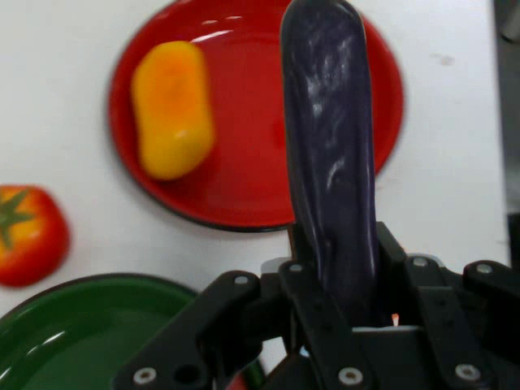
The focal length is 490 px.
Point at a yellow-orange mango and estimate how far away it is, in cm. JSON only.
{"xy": [171, 110], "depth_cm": 38.3}
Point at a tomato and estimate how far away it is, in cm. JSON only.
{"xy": [28, 236], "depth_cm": 33.6}
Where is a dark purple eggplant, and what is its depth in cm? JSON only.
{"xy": [328, 154], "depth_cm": 16.6}
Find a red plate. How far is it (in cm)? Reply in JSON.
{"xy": [244, 191], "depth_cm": 40.4}
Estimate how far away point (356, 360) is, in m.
0.097
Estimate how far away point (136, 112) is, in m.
0.400
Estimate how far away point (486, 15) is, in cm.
47.5
